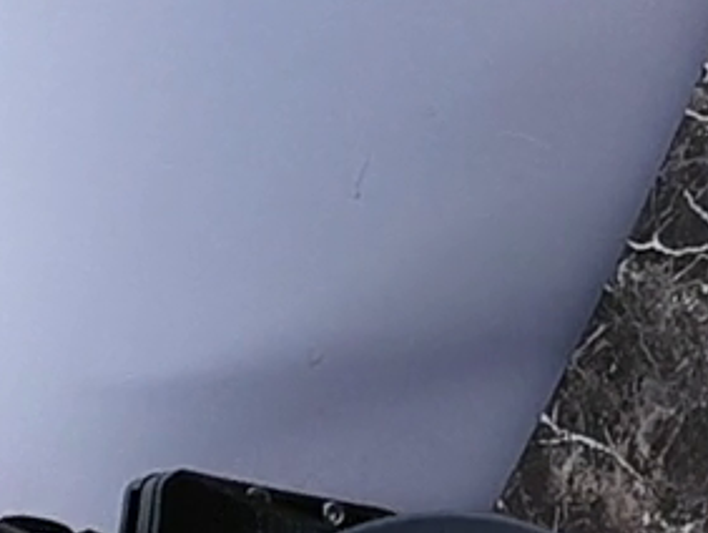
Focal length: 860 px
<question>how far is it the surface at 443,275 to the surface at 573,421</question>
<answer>~162 millimeters</answer>
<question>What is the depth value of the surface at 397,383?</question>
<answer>~727 millimeters</answer>
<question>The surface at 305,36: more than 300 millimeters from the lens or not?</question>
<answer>Yep</answer>
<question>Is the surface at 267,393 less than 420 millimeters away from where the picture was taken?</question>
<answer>Nope</answer>
